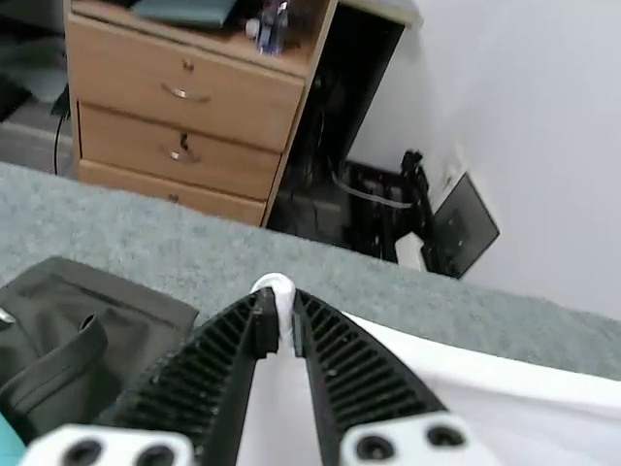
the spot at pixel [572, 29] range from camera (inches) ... 32
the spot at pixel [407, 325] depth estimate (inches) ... 14
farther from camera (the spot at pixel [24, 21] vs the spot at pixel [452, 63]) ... spot at pixel [24, 21]
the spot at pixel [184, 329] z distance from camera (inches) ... 12
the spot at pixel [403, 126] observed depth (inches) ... 48
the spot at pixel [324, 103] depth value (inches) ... 47
